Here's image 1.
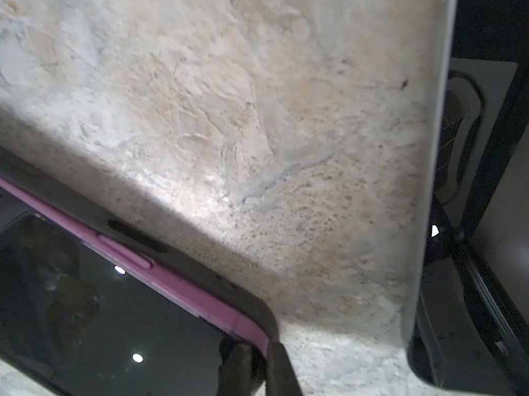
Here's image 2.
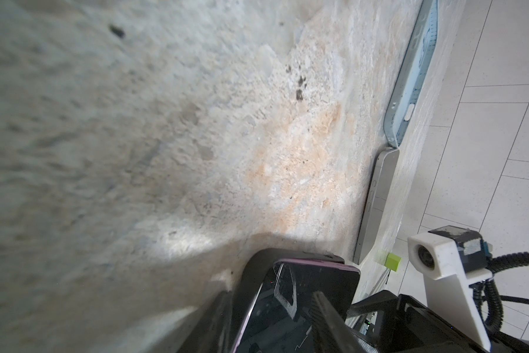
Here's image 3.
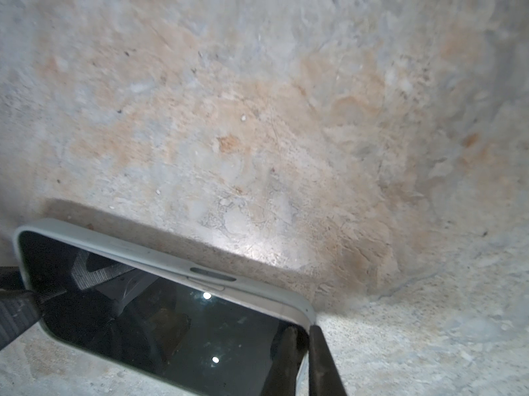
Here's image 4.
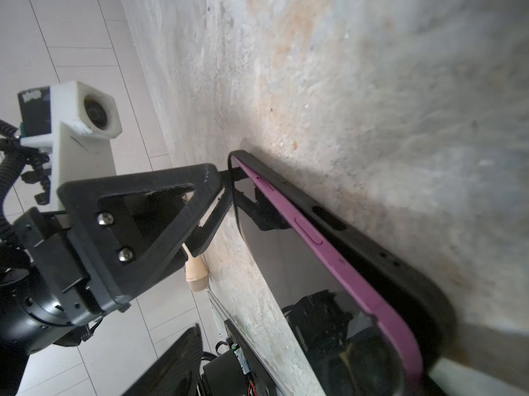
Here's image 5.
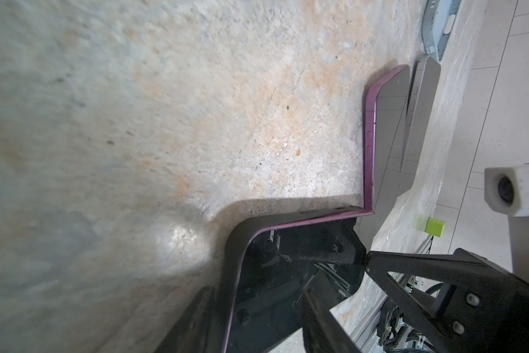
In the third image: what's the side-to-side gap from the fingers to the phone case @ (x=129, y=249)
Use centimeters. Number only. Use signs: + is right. -7.7
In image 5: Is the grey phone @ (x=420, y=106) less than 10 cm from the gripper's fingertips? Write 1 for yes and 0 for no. 0
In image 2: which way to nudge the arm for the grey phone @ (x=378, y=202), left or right right
